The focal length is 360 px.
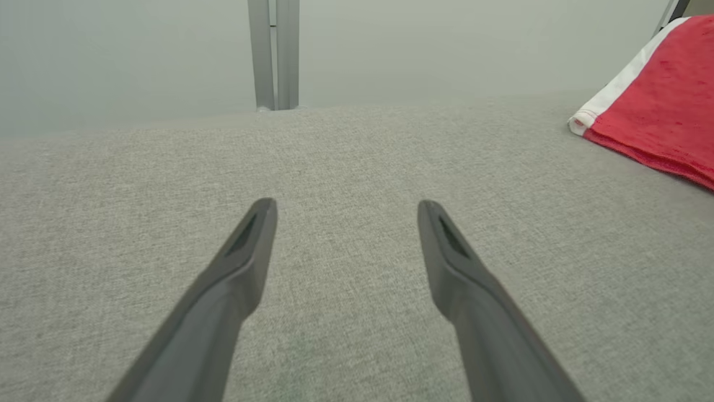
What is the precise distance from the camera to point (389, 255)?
18.2 centimetres

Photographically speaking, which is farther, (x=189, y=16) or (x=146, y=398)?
(x=189, y=16)

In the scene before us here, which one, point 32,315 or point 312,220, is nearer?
point 32,315

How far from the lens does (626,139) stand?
30.7cm

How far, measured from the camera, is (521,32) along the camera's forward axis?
2.450 feet

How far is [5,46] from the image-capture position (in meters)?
0.437

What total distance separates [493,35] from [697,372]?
71.8 cm

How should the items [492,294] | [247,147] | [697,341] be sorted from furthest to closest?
[247,147] → [697,341] → [492,294]

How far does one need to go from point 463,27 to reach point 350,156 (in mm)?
565

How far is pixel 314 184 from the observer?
0.226 m

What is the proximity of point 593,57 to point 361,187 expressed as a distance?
930 mm

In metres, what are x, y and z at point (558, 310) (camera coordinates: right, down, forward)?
(0.094, 0.051, 0.168)

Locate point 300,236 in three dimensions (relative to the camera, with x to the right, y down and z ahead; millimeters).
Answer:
(-30, 19, 187)

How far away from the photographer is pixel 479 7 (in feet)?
2.207

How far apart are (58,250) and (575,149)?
0.371 metres

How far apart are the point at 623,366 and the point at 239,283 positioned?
16.4 cm

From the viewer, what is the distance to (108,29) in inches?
18.72

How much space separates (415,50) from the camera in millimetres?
675

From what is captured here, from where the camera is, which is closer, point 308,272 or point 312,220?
point 308,272

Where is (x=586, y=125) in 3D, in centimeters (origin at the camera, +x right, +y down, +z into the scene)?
(20.8, -6.9, 32.4)

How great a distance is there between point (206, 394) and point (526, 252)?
0.178 meters

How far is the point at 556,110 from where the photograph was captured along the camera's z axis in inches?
15.34

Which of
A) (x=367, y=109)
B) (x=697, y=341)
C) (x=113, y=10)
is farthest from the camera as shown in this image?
(x=113, y=10)
